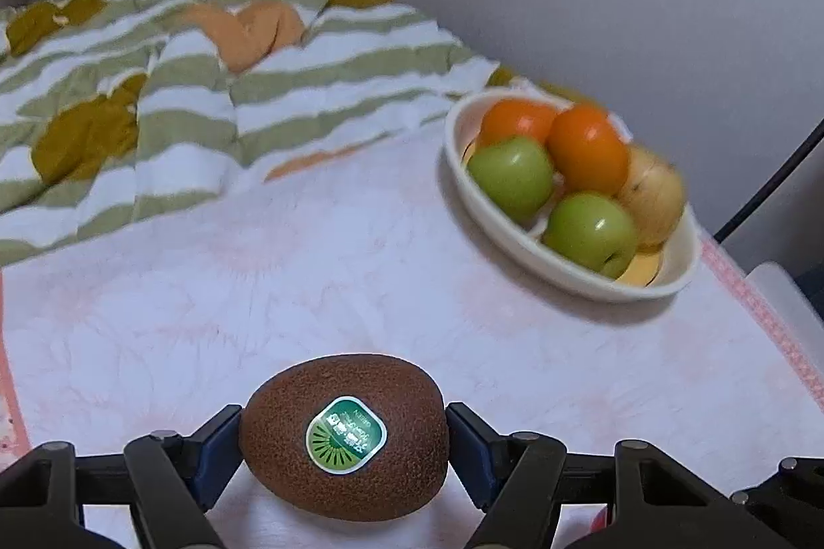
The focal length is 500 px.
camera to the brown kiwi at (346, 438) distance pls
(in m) Roughly 0.126 m
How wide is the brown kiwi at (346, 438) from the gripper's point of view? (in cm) Roughly 5.9 cm
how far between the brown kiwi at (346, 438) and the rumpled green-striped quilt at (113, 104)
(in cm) Roughly 61.8 cm
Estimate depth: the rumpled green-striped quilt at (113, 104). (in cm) Roughly 57.1 cm
